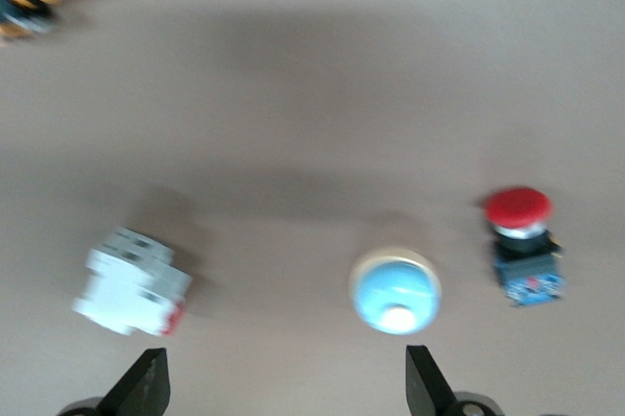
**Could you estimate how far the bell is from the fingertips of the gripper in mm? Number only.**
134

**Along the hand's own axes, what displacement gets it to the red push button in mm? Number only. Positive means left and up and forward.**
[-144, 26, 93]

